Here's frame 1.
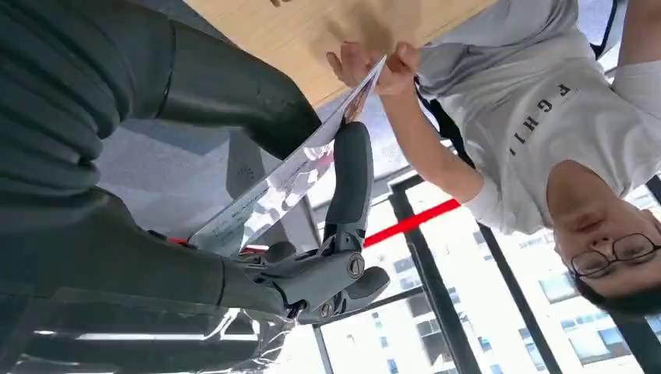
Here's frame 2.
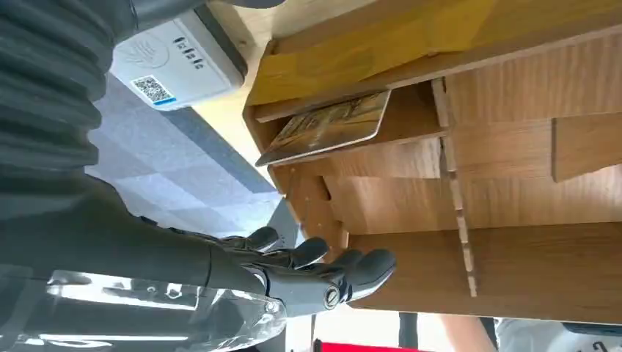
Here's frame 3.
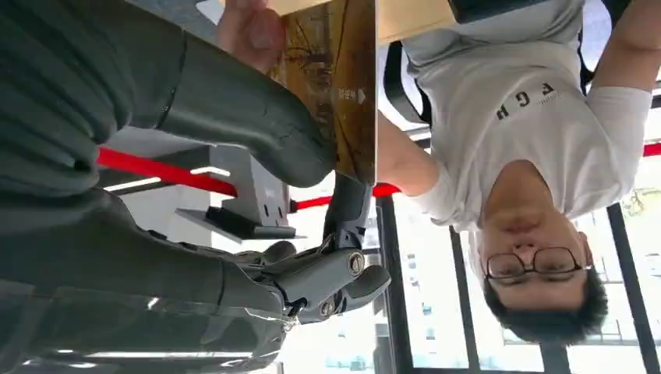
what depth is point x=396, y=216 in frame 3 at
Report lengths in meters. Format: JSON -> {"estimate_m": 3.69}
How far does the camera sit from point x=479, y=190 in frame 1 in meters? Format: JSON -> {"estimate_m": 0.70}
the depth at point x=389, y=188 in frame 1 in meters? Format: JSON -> {"estimate_m": 3.71}
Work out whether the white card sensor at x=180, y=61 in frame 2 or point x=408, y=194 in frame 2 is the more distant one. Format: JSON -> {"estimate": "point x=408, y=194 in frame 2"}
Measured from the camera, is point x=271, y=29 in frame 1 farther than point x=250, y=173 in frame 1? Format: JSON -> {"estimate": false}
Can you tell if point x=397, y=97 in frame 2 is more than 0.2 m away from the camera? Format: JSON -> {"estimate": false}
